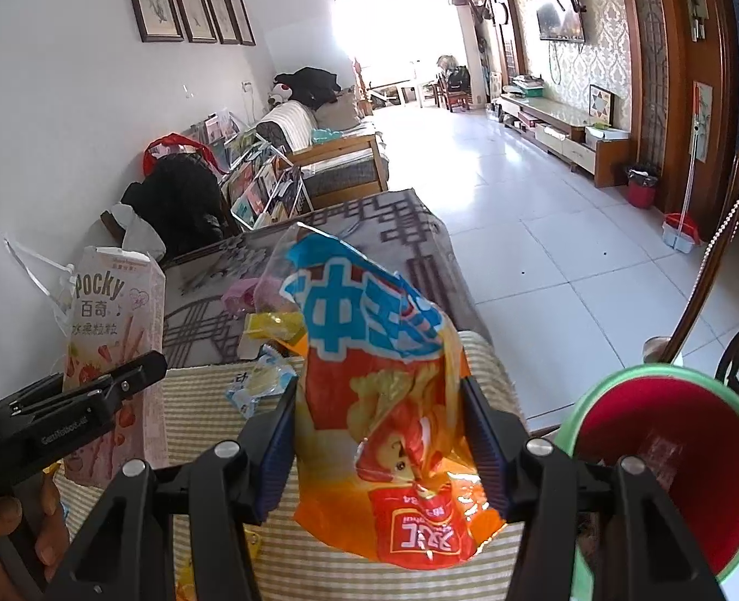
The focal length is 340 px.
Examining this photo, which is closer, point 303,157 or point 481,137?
point 303,157

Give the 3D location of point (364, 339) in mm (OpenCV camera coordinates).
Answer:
(-2, 11, 96)

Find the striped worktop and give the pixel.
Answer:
(364,600)

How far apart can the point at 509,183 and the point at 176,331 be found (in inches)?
92.76

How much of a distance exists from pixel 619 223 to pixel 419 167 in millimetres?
1758

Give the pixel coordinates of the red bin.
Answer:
[675,464]

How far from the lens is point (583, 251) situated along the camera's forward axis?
1498 millimetres

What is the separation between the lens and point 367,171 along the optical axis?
2.010 meters

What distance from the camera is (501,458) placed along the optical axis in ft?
0.237

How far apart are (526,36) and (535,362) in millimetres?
3508

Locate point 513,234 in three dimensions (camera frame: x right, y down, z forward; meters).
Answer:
(0.809, -0.374, 1.745)

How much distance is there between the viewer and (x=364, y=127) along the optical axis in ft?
9.383

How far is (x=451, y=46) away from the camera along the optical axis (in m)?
3.843

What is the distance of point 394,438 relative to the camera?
3.71 inches

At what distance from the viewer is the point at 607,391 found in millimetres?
232

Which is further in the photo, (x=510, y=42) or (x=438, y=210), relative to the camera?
(x=510, y=42)

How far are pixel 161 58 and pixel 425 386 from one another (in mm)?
1799

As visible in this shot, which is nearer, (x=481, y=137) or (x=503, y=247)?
(x=503, y=247)

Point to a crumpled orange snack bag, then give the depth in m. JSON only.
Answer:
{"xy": [386, 420], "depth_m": 0.093}

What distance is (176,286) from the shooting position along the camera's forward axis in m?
0.689
